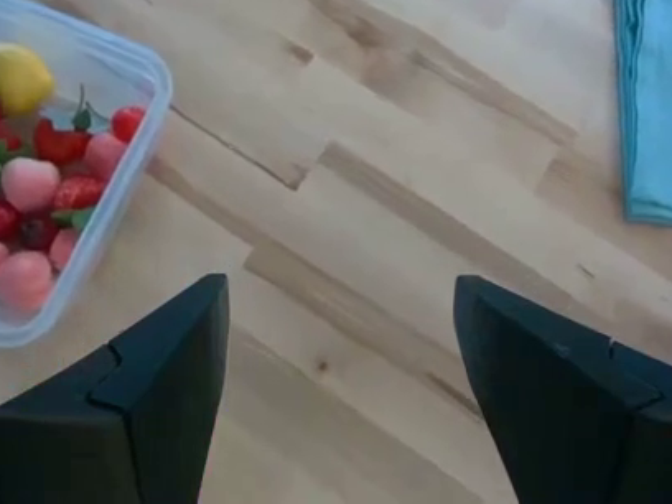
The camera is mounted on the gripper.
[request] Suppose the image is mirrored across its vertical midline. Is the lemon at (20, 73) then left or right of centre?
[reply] right
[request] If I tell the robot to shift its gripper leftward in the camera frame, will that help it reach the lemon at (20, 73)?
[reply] yes
